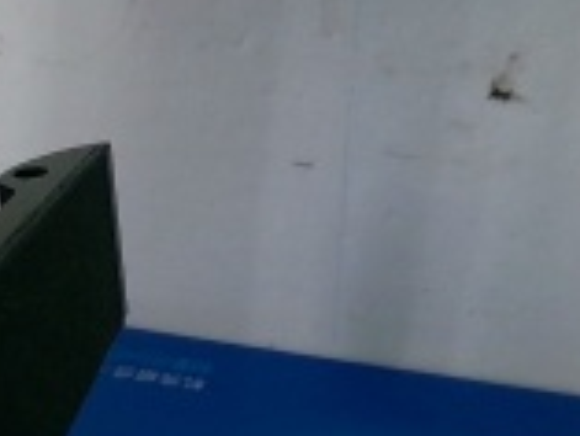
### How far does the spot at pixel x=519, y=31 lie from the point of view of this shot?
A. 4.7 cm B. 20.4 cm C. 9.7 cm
B.

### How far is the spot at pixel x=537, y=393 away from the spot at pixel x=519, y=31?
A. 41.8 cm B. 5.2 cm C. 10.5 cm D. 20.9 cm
C.

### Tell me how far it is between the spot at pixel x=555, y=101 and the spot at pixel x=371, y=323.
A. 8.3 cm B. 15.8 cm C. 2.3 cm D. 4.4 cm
A.

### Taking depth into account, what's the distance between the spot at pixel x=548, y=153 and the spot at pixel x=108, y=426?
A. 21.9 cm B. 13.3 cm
B.

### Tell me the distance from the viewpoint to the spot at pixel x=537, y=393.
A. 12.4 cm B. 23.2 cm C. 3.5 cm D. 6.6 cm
B.

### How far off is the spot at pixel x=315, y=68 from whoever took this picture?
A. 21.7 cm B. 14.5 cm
A.

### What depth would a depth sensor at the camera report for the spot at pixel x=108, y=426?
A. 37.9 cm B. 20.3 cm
B.

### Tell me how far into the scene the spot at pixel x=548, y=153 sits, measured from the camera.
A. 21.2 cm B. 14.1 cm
A.

